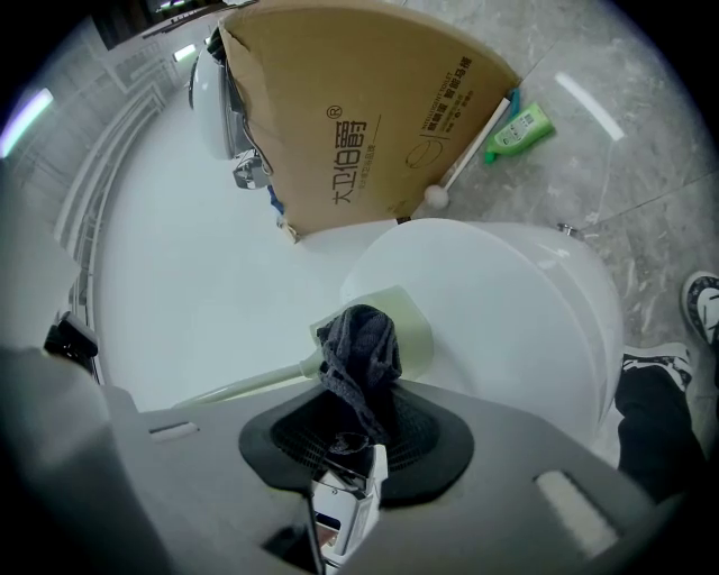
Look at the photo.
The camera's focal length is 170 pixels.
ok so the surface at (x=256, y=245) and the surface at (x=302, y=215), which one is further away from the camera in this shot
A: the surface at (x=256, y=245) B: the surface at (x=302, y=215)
A: the surface at (x=256, y=245)
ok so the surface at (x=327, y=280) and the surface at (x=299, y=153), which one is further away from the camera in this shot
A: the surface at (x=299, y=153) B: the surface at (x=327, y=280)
B: the surface at (x=327, y=280)
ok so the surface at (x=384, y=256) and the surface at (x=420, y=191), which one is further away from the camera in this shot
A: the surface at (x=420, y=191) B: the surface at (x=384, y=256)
A: the surface at (x=420, y=191)
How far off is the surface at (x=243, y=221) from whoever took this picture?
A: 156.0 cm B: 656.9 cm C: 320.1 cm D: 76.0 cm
D: 76.0 cm
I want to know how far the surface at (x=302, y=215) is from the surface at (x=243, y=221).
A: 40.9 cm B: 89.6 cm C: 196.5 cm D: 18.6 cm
A: 40.9 cm
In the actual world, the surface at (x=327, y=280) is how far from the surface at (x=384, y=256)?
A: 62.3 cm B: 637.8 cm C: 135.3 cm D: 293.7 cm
A: 62.3 cm
